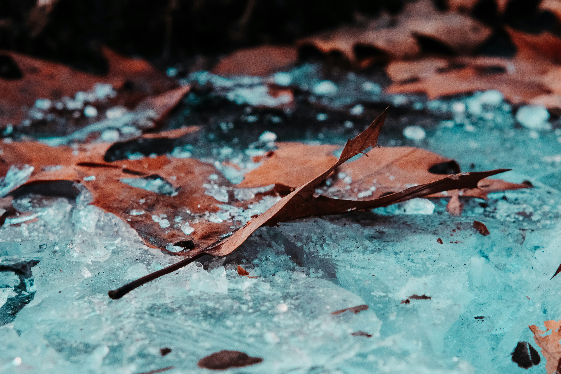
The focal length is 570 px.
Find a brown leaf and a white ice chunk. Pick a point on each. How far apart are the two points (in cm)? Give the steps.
Brown leaf: at (313, 203), depth ≈ 19.1 cm
White ice chunk: at (151, 185), depth ≈ 22.7 cm
Difference in the image plane ≈ 6.3 cm
Depth difference = 22.7 − 19.1 = 3.6 cm
Total distance = √(difference in the image plane² + depth difference²) = √(6.3² + 3.6²) = 7.3 cm
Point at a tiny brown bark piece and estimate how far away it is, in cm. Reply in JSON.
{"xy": [227, 360], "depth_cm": 15.9}
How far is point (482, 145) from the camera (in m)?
0.277
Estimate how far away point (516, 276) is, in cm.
19.0
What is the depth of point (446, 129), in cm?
29.6
